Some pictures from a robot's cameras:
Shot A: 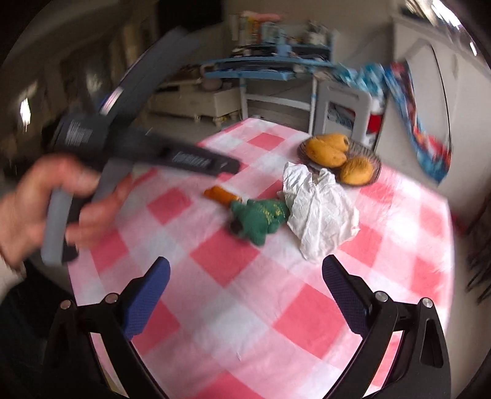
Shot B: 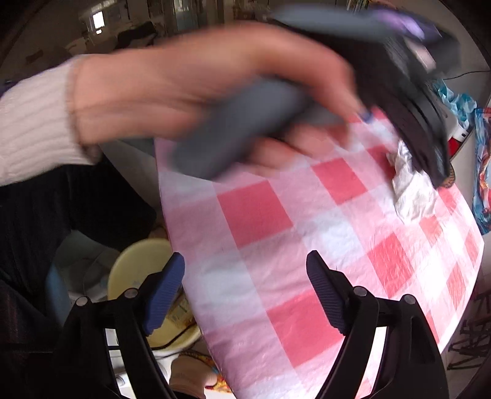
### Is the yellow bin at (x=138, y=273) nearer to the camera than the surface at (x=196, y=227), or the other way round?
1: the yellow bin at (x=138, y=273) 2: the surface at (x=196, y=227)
2

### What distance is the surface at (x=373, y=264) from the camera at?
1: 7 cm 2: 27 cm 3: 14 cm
3

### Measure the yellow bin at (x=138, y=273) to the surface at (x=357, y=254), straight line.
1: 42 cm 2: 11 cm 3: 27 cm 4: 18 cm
1

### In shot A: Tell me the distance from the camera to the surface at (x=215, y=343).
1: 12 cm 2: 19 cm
1

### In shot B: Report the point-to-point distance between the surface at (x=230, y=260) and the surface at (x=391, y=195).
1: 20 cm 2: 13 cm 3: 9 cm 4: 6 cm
1

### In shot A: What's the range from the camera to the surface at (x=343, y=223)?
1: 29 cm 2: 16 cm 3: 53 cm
2

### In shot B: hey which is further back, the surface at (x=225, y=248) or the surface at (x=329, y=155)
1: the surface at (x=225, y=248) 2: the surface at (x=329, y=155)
2

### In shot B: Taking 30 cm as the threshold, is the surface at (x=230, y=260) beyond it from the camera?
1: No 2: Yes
1

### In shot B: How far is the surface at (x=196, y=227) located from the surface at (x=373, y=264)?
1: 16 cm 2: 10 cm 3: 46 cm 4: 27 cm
1

